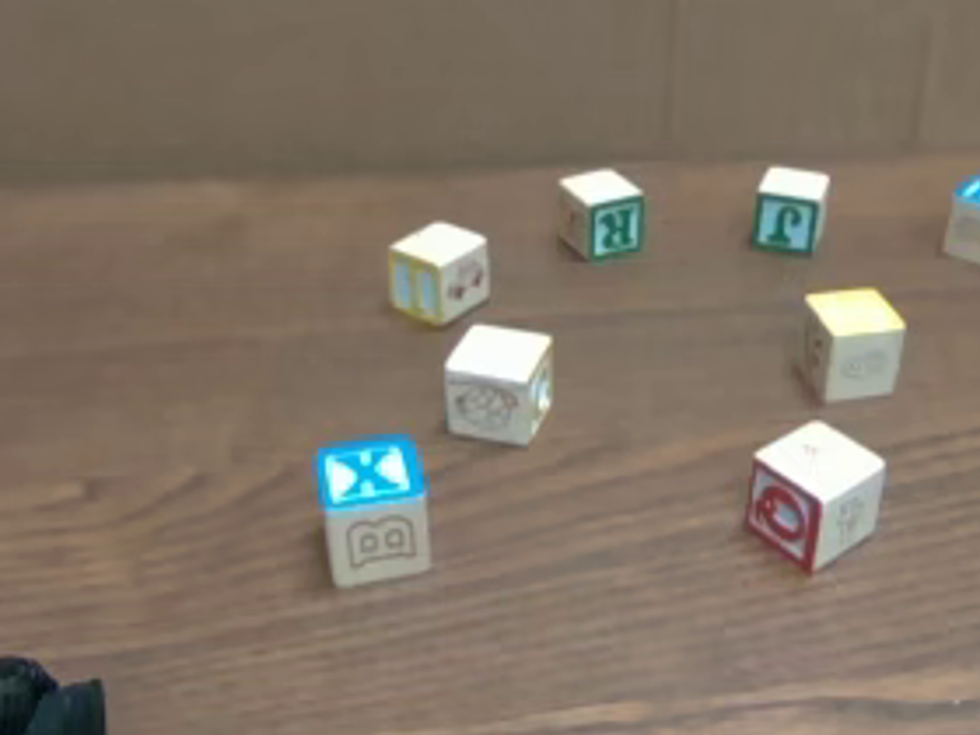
estimated width of the pale cube at (498, 362) (millimeters) = 36
the pale cube at (498, 362) observed depth (millimeters) = 394
